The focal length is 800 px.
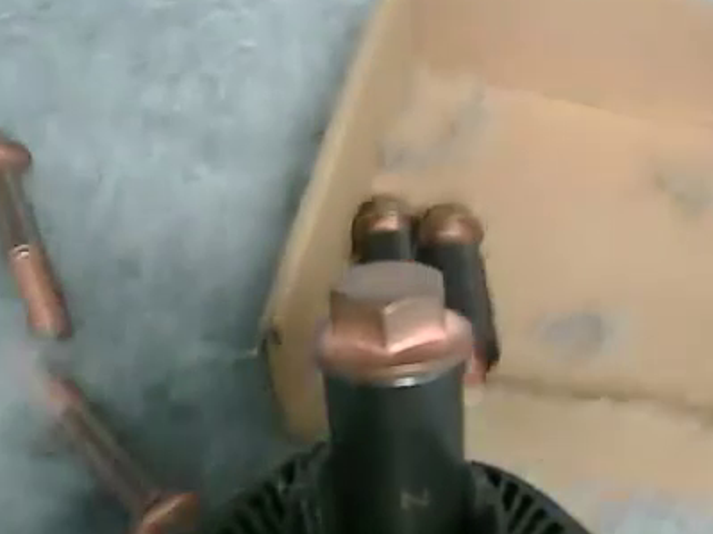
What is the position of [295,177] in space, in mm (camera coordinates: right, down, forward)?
(-20, -30, 282)

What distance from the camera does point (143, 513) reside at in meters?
0.200

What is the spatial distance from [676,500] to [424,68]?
176 millimetres

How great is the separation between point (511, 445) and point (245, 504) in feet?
0.321

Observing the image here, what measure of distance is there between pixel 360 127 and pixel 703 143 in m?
0.140

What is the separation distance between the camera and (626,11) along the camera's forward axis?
10.39 inches

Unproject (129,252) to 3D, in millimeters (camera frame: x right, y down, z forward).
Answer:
(-69, -4, 260)

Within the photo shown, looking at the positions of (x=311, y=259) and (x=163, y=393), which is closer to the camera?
(x=311, y=259)

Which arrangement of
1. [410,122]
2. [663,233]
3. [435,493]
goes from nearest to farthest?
[435,493] → [663,233] → [410,122]

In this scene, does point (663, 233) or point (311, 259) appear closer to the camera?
point (311, 259)

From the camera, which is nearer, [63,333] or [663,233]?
[63,333]

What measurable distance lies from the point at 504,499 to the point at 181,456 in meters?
0.130

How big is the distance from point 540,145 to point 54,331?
17.2cm

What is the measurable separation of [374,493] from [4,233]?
19.0 centimetres

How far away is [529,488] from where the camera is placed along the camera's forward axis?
0.358 feet

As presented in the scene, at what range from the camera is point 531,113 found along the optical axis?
0.980 ft

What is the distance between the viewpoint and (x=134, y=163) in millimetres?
284

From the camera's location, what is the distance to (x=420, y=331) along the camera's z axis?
9.3 centimetres

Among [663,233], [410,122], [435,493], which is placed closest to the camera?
[435,493]

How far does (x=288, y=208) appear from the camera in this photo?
0.273 metres

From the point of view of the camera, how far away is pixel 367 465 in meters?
0.097

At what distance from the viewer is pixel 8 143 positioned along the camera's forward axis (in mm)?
268

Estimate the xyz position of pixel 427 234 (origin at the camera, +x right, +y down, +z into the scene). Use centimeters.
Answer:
(2.2, -1.0, 24.4)
